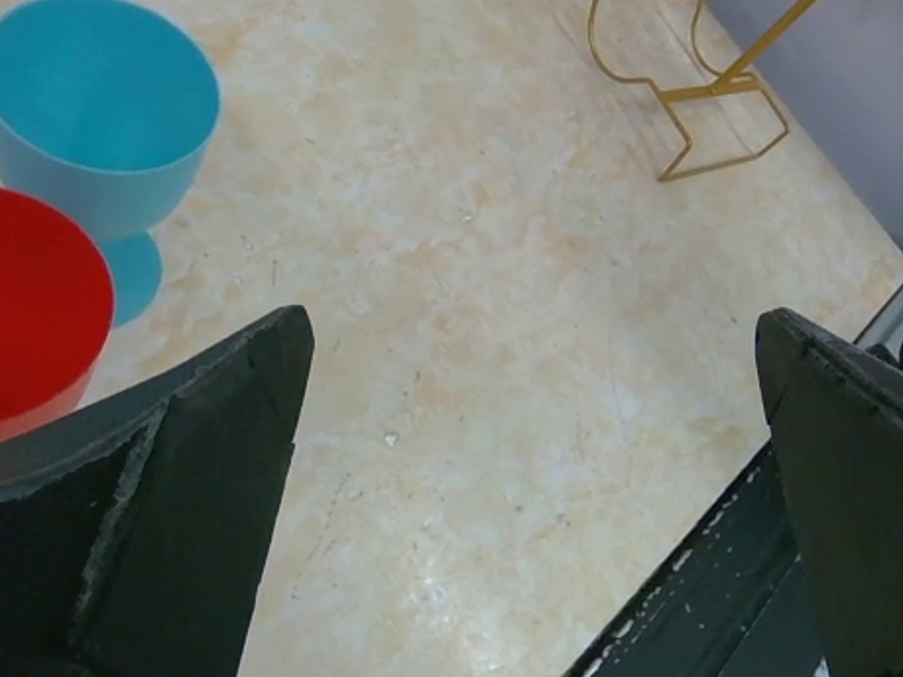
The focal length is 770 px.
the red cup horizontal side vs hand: Left
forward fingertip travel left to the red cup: 7.9 cm
